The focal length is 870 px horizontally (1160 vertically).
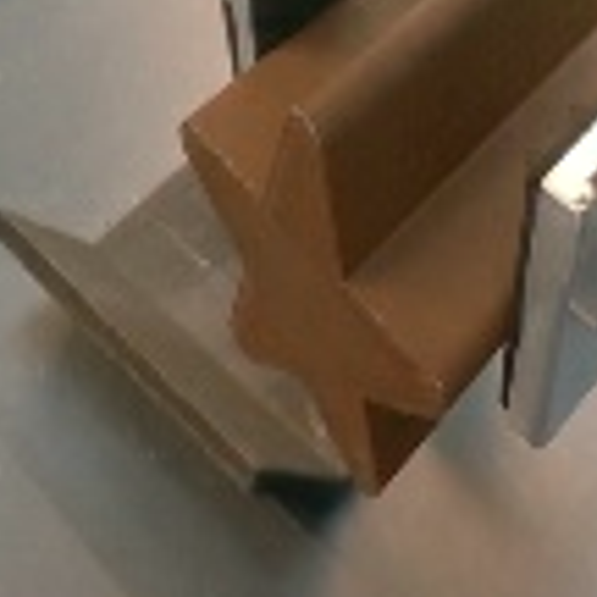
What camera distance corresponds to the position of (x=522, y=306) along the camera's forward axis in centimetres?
12.1

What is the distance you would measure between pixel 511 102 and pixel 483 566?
11.4 cm

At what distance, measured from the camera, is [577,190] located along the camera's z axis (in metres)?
0.104

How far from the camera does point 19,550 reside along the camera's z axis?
25.2cm

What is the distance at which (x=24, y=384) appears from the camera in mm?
288

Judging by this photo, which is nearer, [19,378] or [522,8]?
[522,8]

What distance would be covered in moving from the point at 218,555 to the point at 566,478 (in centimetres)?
10.0

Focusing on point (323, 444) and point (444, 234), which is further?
point (323, 444)

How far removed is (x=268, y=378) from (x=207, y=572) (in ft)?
0.162

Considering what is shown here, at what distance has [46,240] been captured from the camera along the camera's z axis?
0.278 meters

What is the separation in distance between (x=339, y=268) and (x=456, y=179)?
0.081ft

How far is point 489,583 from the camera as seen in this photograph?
22.5 cm

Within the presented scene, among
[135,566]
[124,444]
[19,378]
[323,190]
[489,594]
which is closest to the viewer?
[323,190]

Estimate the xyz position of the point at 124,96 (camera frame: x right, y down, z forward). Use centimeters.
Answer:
(-7.0, -6.1, 36.7)

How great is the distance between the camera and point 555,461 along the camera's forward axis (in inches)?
9.55

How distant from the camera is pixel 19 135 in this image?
0.362m

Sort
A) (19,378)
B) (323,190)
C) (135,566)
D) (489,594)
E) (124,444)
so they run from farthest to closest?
(19,378) > (124,444) > (135,566) > (489,594) > (323,190)

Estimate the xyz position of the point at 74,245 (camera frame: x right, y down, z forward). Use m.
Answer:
(-0.072, -0.012, 0.291)

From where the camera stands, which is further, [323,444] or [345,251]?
[323,444]

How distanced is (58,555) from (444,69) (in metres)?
0.168

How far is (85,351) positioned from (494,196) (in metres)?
0.185

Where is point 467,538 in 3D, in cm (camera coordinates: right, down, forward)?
(4.7, 5.0, 23.3)

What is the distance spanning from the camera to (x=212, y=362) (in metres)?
0.271
